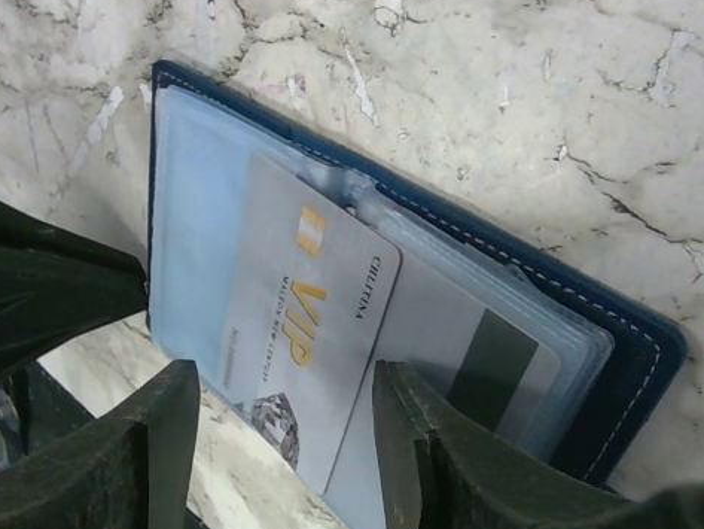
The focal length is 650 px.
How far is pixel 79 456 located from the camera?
0.084 m

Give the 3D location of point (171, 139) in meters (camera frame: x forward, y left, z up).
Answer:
(0.186, 0.052, 0.036)

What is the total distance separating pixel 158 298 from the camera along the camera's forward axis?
21.8 cm

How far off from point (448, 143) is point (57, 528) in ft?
0.351

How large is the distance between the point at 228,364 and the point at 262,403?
0.018 metres

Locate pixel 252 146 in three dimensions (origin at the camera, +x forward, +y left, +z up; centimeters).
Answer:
(16.8, 2.6, 3.0)

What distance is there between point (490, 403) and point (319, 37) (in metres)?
0.093

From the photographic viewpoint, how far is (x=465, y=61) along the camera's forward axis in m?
0.133

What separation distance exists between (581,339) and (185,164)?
12.0 centimetres

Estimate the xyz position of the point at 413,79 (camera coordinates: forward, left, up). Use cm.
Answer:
(14.3, -1.3, 4.0)

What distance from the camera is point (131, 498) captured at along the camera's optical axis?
0.288ft

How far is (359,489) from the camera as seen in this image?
0.172m

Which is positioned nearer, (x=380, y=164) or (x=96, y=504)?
(x=96, y=504)

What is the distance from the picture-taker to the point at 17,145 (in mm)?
288

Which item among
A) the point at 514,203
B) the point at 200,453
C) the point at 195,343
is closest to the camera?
the point at 514,203

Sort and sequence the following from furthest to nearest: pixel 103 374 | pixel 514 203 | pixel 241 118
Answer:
pixel 103 374, pixel 241 118, pixel 514 203

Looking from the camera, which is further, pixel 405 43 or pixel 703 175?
pixel 405 43

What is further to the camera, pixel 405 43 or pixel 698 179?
pixel 405 43

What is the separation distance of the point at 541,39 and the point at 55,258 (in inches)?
6.38

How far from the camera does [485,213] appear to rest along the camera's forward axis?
14.0 centimetres

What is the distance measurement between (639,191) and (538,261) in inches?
0.92

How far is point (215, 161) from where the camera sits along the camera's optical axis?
17.8 centimetres

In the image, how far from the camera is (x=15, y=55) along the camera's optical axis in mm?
263
